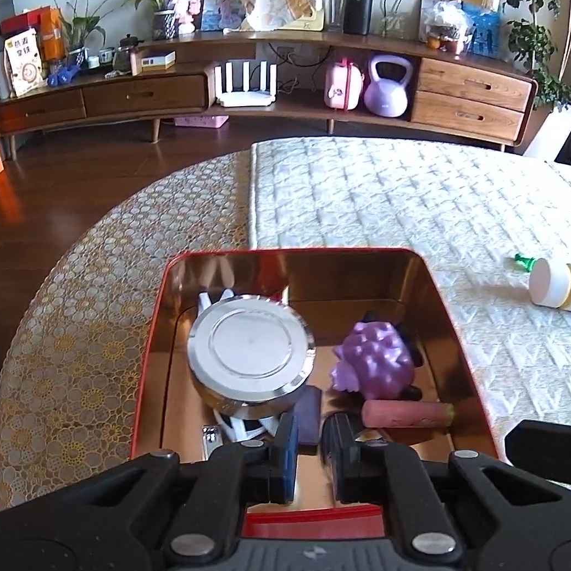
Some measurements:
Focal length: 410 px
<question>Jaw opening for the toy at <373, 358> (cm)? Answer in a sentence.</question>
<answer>The breadth of the toy at <373, 358> is about 4.6 cm.</answer>
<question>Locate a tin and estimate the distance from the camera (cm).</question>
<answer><308, 259>, 29.1 cm</answer>
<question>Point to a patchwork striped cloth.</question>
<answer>No patchwork striped cloth in view, so I can't say.</answer>
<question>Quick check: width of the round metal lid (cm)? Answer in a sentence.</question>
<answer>The round metal lid is approximately 7.3 cm in width.</answer>
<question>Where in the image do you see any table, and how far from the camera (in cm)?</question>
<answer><88, 377>, 27.8 cm</answer>
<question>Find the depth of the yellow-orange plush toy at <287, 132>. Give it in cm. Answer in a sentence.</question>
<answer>The camera can't see the yellow-orange plush toy from here.</answer>
